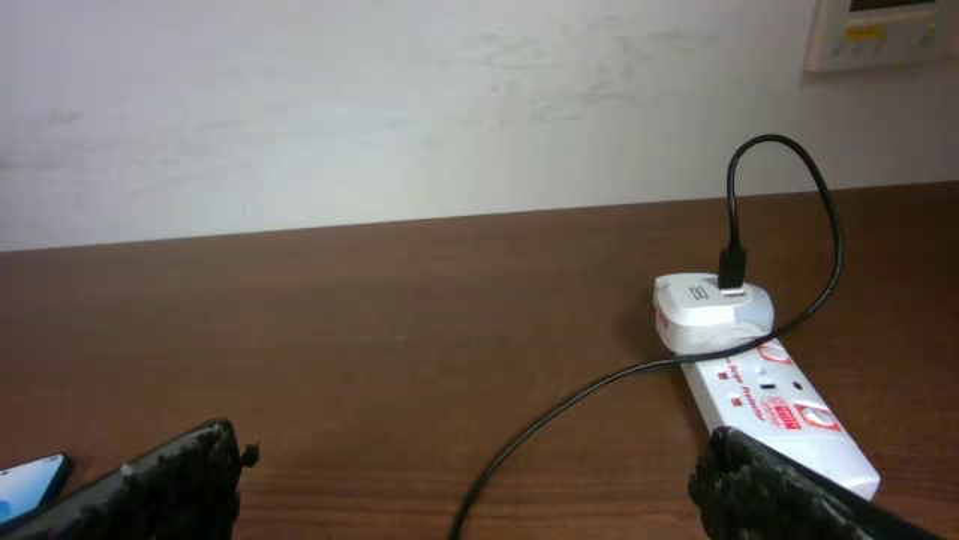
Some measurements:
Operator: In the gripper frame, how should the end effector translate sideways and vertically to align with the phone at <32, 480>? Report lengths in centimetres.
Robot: left by 28.5 cm, then down by 18.1 cm
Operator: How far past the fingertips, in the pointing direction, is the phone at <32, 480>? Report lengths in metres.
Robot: about 0.151 m
